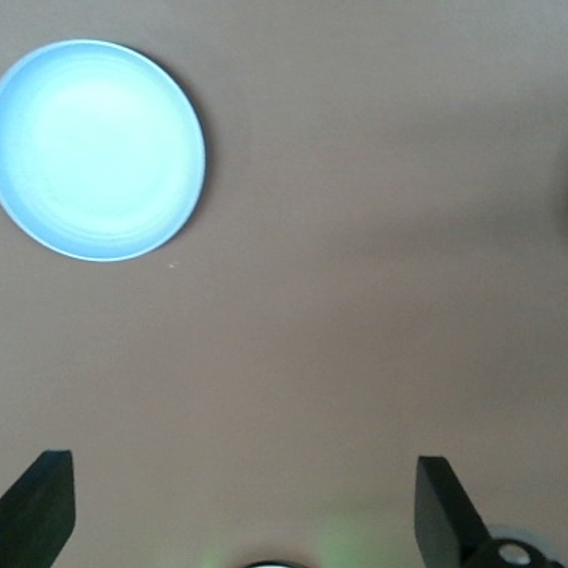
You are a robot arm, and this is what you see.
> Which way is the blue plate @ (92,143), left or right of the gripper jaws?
Left
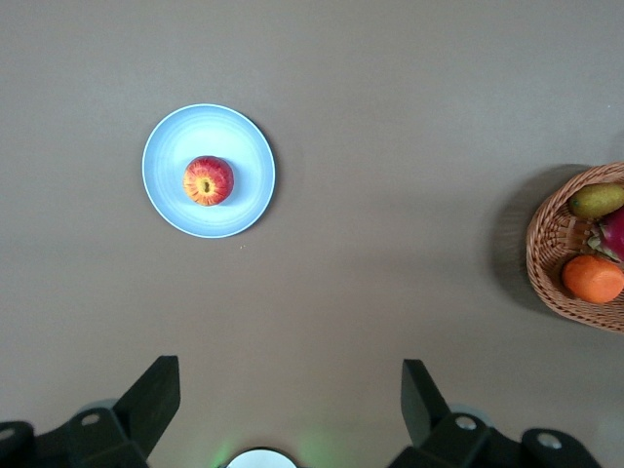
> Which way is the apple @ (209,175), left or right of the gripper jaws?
Left
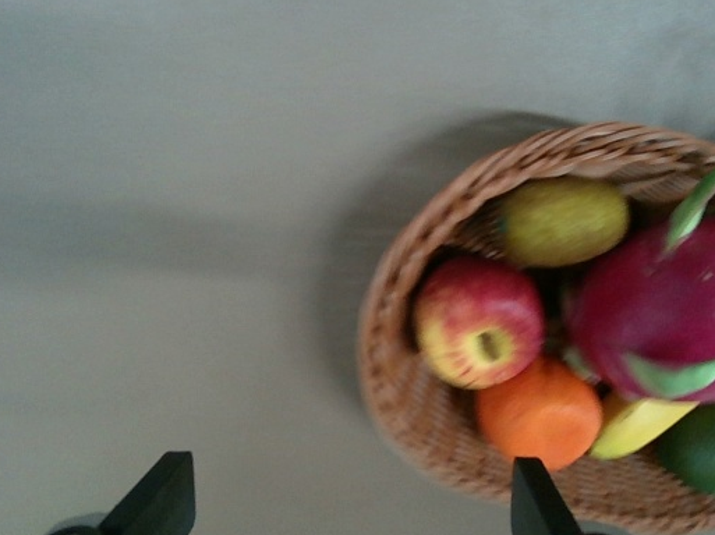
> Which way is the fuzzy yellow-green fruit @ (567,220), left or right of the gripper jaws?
Right
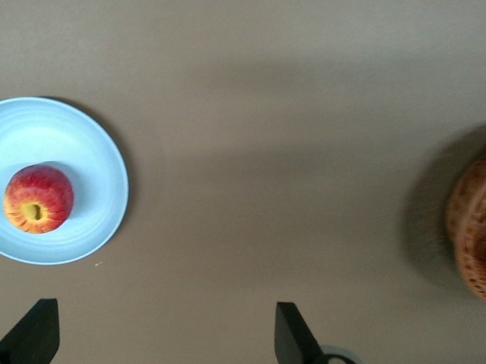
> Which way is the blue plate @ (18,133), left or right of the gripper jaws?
Left
